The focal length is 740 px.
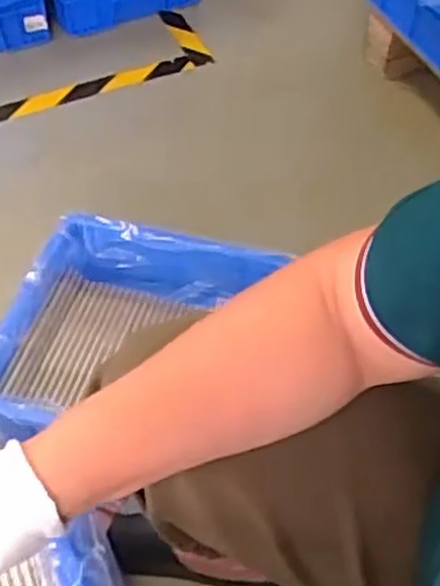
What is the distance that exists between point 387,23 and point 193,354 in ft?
3.402

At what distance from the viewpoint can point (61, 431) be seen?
0.388 m

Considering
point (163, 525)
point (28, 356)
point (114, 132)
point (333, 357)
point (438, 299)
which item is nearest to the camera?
point (438, 299)

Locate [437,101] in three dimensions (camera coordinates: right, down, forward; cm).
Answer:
(43.9, -38.7, 143.6)

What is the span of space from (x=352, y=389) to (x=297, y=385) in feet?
0.129

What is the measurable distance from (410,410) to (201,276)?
24.81 inches

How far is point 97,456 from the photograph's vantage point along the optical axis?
1.274 ft

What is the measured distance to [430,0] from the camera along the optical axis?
1.023m

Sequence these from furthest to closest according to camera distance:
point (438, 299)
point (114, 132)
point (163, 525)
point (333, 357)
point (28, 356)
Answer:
point (114, 132) > point (28, 356) > point (163, 525) > point (333, 357) > point (438, 299)

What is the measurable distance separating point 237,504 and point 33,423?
0.441 m

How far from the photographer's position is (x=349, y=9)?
142.9cm

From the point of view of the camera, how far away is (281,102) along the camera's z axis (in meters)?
1.493

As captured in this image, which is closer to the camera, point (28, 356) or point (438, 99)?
point (28, 356)

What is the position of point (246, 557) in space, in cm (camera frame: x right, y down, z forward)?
(1.9, 18.1, 52.1)

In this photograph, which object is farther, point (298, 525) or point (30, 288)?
point (30, 288)

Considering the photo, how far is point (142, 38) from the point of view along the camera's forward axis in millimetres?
1497

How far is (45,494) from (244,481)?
5.59 inches

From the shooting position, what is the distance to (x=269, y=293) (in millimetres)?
445

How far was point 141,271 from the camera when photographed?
104.7 centimetres

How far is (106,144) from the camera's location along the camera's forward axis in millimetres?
1375

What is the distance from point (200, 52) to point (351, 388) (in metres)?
1.083

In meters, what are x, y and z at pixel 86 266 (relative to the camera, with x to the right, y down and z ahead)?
(-0.181, -0.037, 1.038)

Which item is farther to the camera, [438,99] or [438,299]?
[438,99]
